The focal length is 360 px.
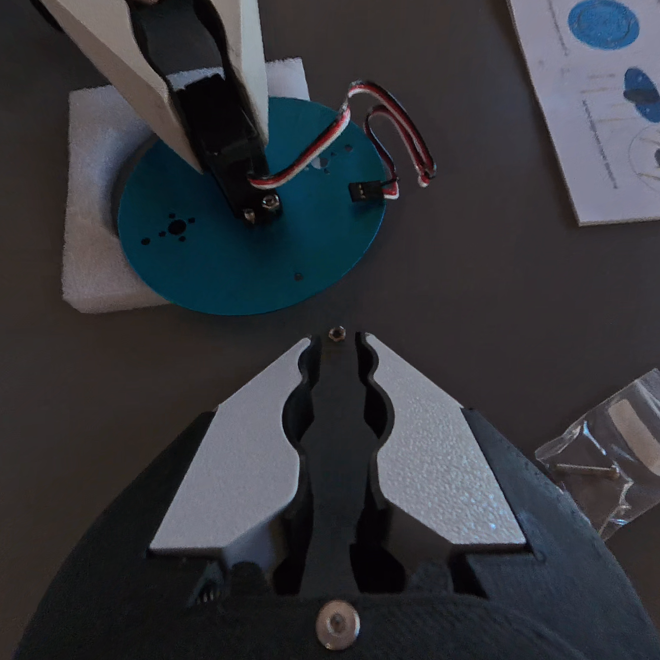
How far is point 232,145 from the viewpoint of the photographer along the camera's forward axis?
14.1cm

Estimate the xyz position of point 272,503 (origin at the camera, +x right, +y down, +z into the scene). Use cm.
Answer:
(-1.1, 3.4, 6.8)

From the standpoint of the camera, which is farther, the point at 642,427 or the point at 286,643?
the point at 642,427

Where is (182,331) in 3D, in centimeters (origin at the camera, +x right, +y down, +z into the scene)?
(-6.4, 0.3, 16.4)

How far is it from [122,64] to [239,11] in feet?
0.145

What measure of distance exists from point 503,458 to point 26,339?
0.196 meters

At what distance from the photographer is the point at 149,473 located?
7.6 cm

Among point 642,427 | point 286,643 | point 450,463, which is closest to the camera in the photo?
point 286,643

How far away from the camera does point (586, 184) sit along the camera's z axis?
0.602ft

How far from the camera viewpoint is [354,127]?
0.600 feet

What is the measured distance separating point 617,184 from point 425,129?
99mm

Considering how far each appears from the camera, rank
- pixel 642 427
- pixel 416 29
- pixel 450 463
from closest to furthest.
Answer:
pixel 450 463
pixel 642 427
pixel 416 29

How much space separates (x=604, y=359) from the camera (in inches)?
5.85

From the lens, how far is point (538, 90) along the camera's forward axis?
209 mm

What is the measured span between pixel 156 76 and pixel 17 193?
115 mm

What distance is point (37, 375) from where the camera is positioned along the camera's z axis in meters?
0.160

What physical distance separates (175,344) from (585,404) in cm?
17.4

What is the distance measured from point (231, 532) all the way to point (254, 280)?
0.109 m

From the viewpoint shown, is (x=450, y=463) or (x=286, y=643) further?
(x=450, y=463)

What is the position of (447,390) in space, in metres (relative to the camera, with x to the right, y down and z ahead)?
(0.049, 0.026, 0.147)

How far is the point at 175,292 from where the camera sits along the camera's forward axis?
15.5cm

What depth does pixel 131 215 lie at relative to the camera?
0.565 ft
